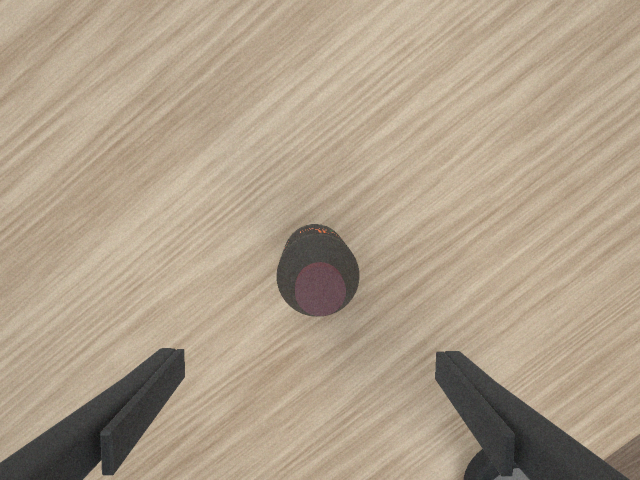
Q1. Measure point (x=167, y=445) to the bottle at pixel (x=319, y=276), straight line.
1) 27.2cm 2) 13.9cm
A1. 1

Q2. Measure point (x=612, y=77) to point (x=286, y=2), straight line.
1) 96.1cm 2) 29.4cm 3) 53.2cm 4) 16.3cm
A2. 2

Q3. Measure point (x=594, y=33) to point (x=110, y=41), straight line.
1) 41.6cm 2) 21.3cm
A3. 1

